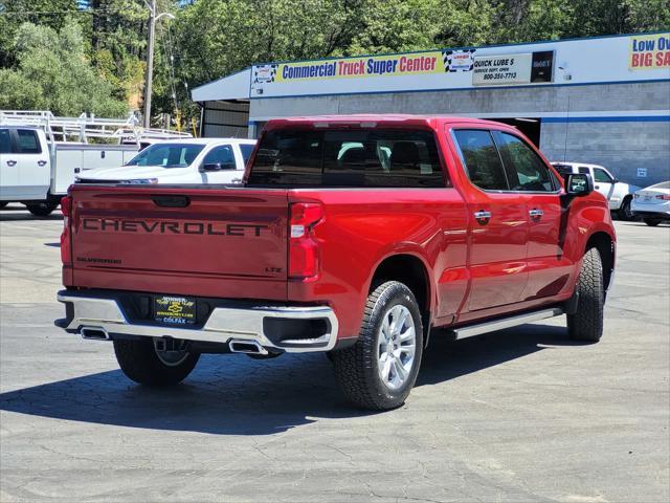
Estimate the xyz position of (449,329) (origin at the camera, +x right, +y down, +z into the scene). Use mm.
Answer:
(852, 579, 8156)

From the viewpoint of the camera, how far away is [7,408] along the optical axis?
7227mm

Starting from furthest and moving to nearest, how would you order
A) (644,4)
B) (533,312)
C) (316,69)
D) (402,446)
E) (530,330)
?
(644,4) > (316,69) > (530,330) > (533,312) > (402,446)

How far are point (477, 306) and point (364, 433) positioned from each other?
2012 millimetres

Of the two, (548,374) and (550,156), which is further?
(550,156)

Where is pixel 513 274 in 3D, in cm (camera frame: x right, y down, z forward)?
(141, 18, 869)

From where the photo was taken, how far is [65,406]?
734cm

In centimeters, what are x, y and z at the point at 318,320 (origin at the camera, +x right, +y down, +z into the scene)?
(-10, 41, 659)

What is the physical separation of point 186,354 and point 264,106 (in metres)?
48.0

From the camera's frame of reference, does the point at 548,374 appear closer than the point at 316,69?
Yes

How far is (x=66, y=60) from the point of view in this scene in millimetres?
73562

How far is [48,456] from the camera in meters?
6.08

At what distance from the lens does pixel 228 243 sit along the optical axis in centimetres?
664

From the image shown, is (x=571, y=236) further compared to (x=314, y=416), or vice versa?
(x=571, y=236)

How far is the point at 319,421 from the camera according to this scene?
6996 millimetres

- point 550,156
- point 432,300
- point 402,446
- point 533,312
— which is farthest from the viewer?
point 550,156

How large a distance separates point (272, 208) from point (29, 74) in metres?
64.7

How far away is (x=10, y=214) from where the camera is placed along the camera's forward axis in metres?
27.5

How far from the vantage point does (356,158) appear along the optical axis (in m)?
8.58

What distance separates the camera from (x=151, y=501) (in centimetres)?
526

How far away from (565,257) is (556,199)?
527mm

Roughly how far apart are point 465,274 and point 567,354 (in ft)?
6.85

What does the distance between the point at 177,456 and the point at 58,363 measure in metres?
3.08
